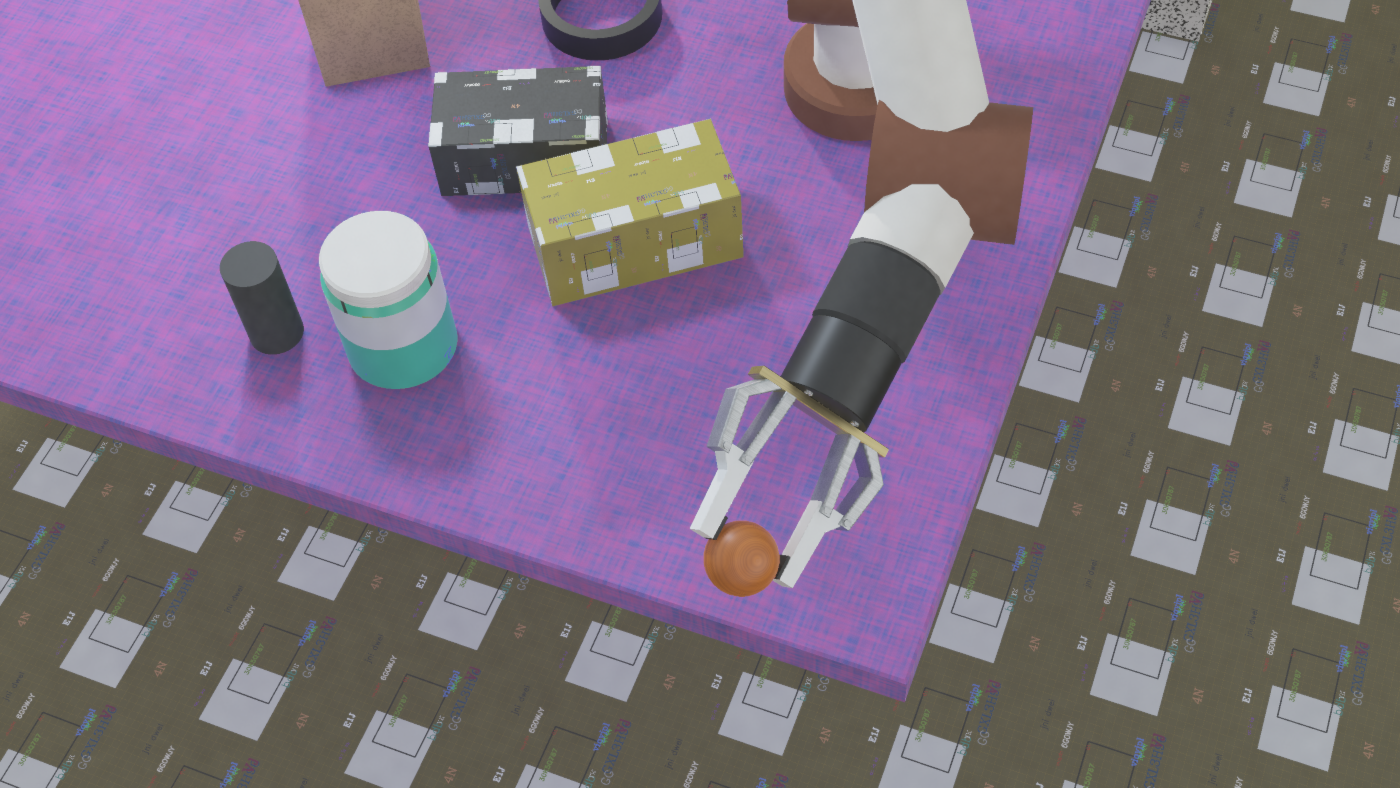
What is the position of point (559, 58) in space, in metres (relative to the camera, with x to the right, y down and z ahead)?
(-0.108, -0.258, 1.396)

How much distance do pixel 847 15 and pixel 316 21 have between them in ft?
1.292

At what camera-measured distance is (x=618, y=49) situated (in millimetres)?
1386

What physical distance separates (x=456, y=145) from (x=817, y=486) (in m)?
0.405

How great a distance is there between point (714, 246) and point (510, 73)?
20.3 cm

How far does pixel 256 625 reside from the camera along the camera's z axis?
6.684 ft

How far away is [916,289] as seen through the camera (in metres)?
1.032

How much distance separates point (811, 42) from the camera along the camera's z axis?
1345 millimetres

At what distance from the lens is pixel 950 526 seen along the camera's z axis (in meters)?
1.155

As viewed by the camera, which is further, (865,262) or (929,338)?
(929,338)

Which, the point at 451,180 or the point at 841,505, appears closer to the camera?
the point at 841,505

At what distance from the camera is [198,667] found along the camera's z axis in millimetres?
2012

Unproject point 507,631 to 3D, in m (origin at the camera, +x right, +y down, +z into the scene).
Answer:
(-0.214, 0.264, 2.019)

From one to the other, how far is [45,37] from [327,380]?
0.426m

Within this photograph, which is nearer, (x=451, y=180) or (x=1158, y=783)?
(x=451, y=180)

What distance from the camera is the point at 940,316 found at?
1.246 meters

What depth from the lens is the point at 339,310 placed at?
3.819 ft
